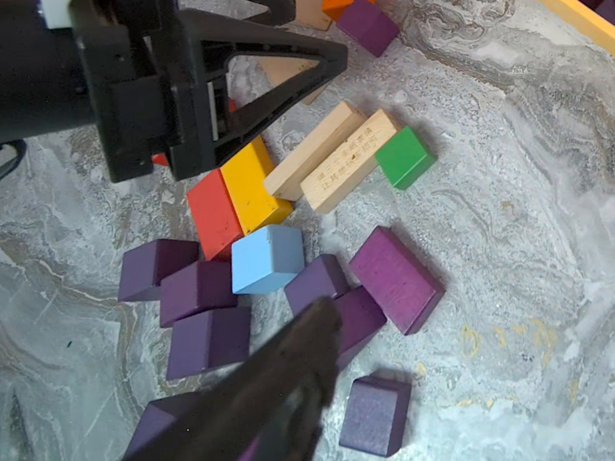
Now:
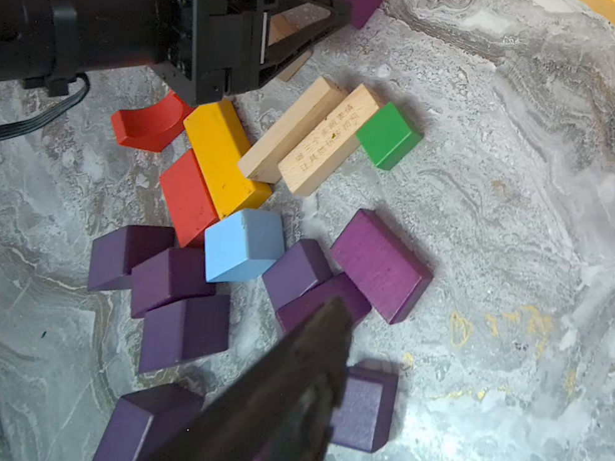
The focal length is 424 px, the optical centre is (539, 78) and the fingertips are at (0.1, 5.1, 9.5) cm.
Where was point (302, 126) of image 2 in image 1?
[324, 147]
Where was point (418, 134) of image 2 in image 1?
[432, 156]
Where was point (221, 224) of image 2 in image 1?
[246, 239]
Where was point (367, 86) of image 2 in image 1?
[385, 111]
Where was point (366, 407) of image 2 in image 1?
[382, 414]
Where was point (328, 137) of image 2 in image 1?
[348, 158]
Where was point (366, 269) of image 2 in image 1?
[383, 283]
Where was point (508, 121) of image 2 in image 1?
[517, 145]
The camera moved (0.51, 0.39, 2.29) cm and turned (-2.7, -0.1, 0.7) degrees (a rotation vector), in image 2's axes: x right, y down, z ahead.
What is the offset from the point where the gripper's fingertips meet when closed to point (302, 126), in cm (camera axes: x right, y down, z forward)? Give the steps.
Same point in image 1: (324, 147)
Lens distortion: small
With the camera's turn undone = (324, 147) rotated by (2.7, 0.1, -0.7) degrees = (327, 129)
Parallax in x = 327 - 302 = 25 px
Pixels from centre = 327 - 539 = -212 px
Depth = (focal length * move right - pixels from centre * move ahead) / parallax = (424 * 0.51 - (-212) * 2.29) / 25 = (216.24 - (-485.48)) / 25 = 701.72 / 25 = 28.1 cm
Right of the camera ≈ -15.8 cm
Down from the camera ≈ 3.0 cm
Offset = (right, down, depth) - fingertips = (-15.8, 3.0, 28.1) - (0.1, 5.1, 9.5) = (-15.9, -2.1, 18.6) cm
Would closing now pinch that exact spot? no
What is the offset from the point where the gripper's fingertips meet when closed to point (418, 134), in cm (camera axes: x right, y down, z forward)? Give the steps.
Same point in image 1: (432, 156)
Lens distortion: small
With the camera's turn undone = (432, 156) rotated by (2.7, 0.1, -0.7) degrees = (434, 137)
Parallax in x = 434 - 418 = 16 px
Pixels from centre = 434 - 539 = -105 px
Depth = (focal length * move right - pixels from centre * move ahead) / parallax = (424 * 0.51 - (-105) * 2.29) / 16 = (216.24 - (-240.45)) / 16 = 456.69 / 16 = 28.5 cm
Right of the camera ≈ -8.2 cm
Down from the camera ≈ 3.5 cm
Offset = (right, down, depth) - fingertips = (-8.2, 3.5, 28.5) - (0.1, 5.1, 9.5) = (-8.3, -1.6, 19.0) cm
Would closing now pinch that exact spot? no
